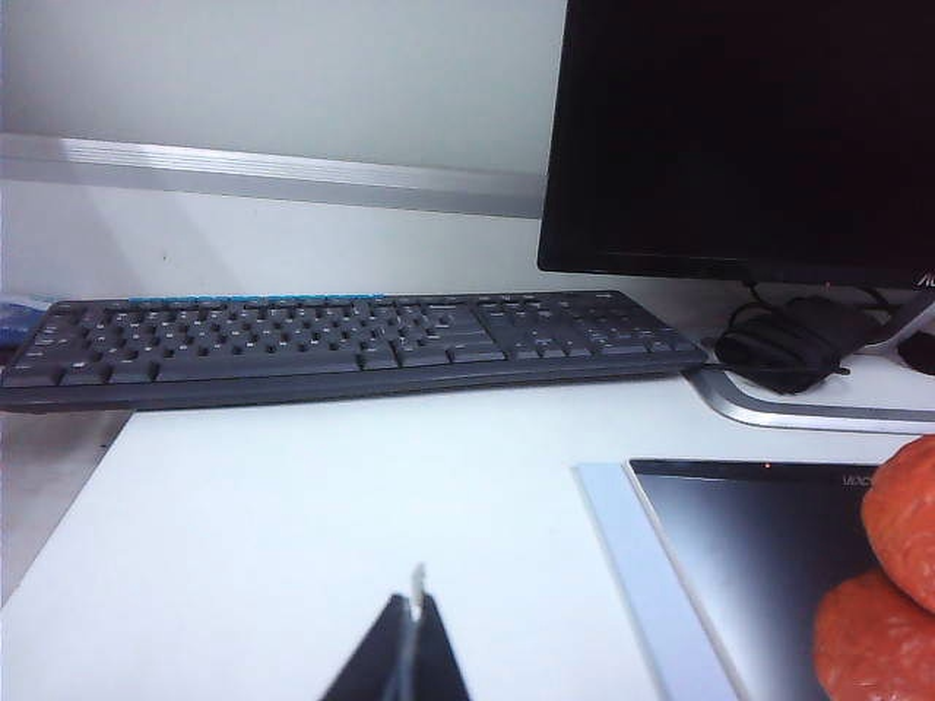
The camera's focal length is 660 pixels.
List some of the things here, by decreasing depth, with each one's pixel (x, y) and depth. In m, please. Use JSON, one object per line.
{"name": "blue plastic bag", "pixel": [18, 316], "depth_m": 0.536}
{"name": "black keyboard", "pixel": [202, 352], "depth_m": 0.414}
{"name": "black monitor", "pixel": [763, 140], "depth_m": 0.402}
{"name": "black graphics tablet", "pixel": [725, 568], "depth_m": 0.299}

